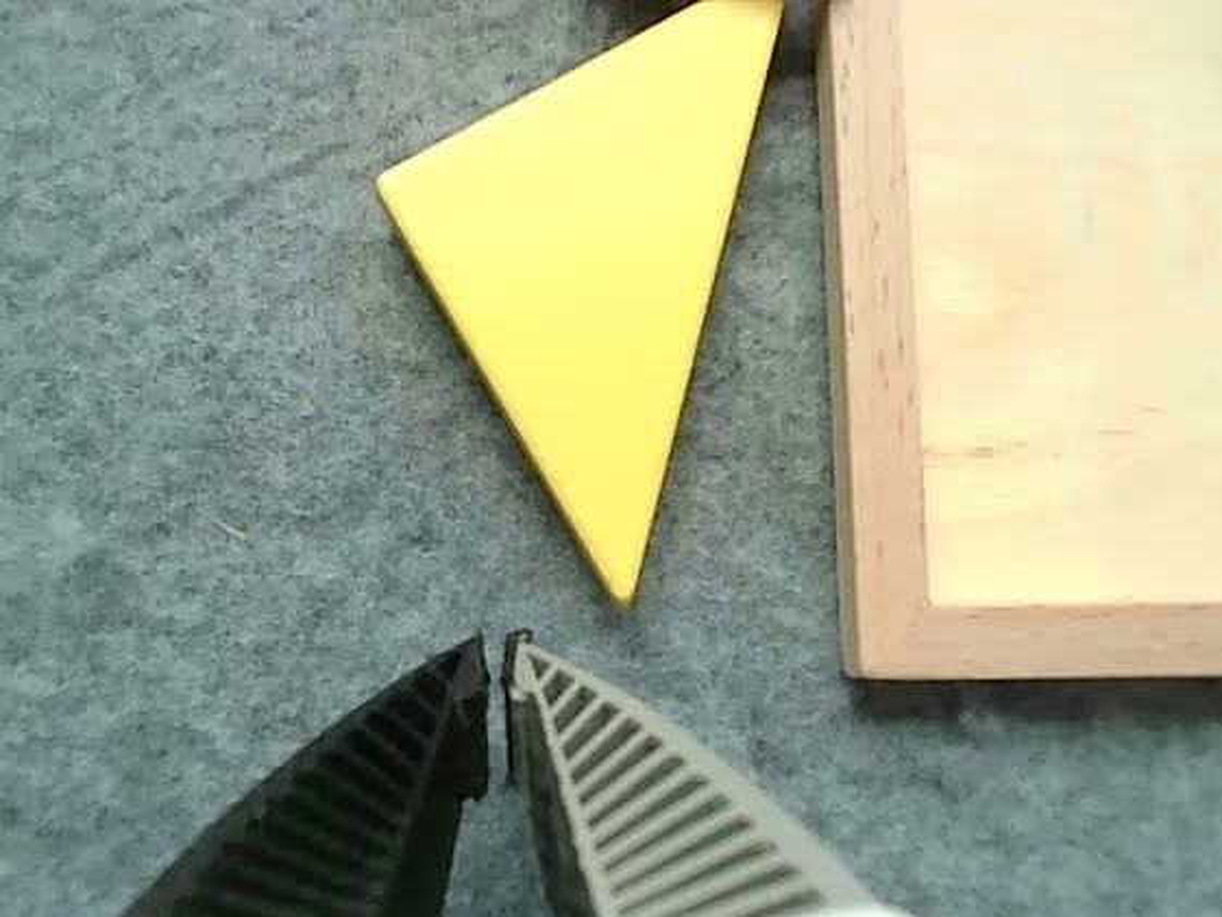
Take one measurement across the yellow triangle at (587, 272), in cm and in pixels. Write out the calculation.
Physical span ≈ 4.4 cm
Edges: (394, 223), (706, 303)
Span in the image = √((706 - 394)² + (303 - 223)²) = 322 px
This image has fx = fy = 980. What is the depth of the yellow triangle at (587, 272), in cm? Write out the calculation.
Distance = focal length × physical span / span in the image = 980 × 4.4 / 322 = 13.4 cm
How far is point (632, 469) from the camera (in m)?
0.130
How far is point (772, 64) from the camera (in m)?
0.145
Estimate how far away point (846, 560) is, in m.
0.135
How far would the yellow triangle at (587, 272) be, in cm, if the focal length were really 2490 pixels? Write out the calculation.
Distance = focal length × physical span / span in the image = 2490 × 4.4 / 322 = 34.0 cm
